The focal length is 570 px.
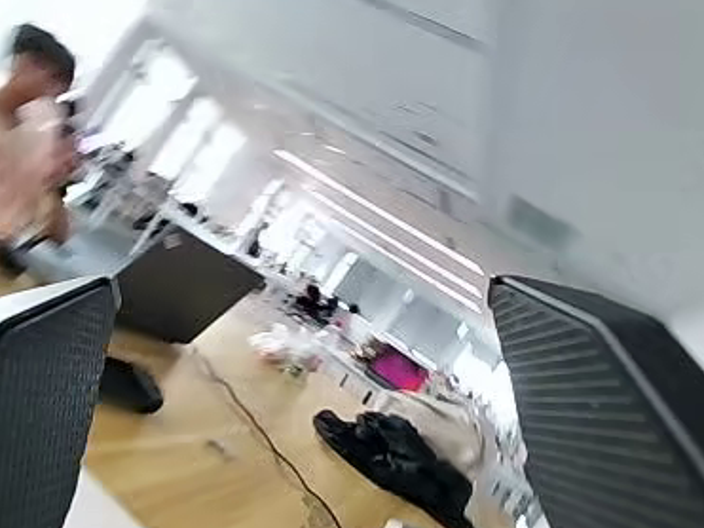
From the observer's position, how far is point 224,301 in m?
1.162

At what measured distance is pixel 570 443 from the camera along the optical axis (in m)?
0.080

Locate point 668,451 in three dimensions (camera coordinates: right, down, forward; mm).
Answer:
(33, 19, 63)

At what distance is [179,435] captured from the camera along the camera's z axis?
0.758 metres

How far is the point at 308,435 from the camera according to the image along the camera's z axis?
3.838 feet

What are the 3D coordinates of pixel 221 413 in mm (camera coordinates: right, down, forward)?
(-219, 249, 950)

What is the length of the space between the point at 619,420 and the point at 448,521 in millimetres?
1272

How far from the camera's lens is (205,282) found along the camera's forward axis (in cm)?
107.5

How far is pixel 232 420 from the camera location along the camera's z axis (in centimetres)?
94.5

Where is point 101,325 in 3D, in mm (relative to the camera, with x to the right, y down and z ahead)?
(-44, 11, 97)

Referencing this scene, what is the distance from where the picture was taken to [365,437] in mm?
1367

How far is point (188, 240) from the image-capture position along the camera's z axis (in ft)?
3.128

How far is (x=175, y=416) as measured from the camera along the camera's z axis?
80.4cm
